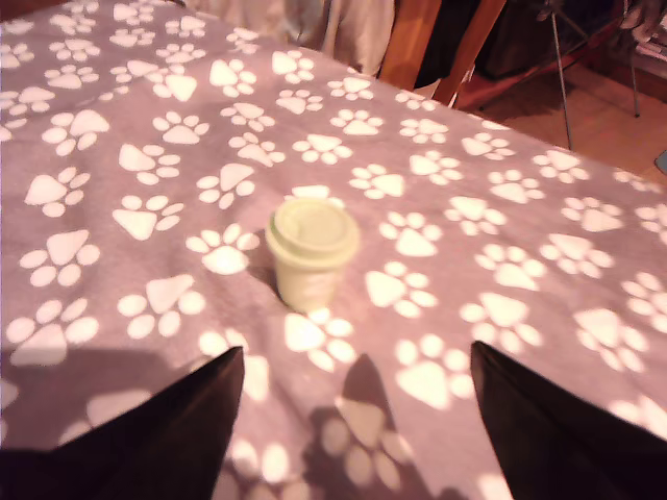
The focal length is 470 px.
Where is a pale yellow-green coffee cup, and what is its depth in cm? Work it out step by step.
Position in the image: (311, 233)
Edges: (281, 296), (330, 203)
Size in the image = sqrt((330 - 281)**2 + (296 - 203)**2) = 105 px
Real size ~ 4.3 cm
Depth = focal length * real size / size in the image = 470 * 4.3 / 105 = 19.2 cm
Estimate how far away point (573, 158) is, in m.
0.310
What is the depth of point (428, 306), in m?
0.210
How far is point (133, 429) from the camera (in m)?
0.085
